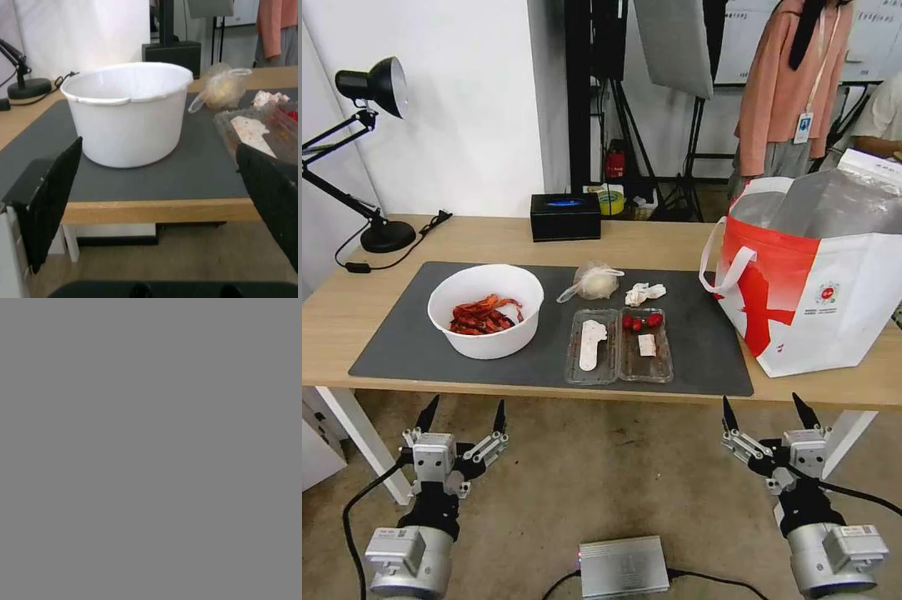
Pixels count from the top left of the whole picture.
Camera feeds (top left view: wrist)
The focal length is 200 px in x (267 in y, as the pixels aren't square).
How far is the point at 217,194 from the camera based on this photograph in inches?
10.93

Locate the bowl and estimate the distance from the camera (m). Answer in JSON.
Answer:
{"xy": [128, 113], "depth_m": 0.280}

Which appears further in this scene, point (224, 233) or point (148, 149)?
point (224, 233)

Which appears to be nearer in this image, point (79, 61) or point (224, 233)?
point (79, 61)

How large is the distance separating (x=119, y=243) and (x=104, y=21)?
3.042 feet

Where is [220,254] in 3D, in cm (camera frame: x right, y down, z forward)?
(41.9, 46.4, 118.4)

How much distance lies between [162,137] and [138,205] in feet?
0.309

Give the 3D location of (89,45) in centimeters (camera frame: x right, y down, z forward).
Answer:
(-25.1, -32.6, 83.5)

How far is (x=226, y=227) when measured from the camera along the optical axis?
1325mm

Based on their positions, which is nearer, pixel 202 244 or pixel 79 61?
pixel 79 61

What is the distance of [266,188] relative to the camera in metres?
0.105

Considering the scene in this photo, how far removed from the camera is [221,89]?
0.493m

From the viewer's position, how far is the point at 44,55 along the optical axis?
850mm

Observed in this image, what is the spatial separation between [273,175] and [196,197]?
177mm

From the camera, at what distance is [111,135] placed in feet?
0.967

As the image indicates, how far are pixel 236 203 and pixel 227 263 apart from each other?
40.73 inches

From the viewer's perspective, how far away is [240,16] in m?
2.719

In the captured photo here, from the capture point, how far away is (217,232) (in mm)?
1303
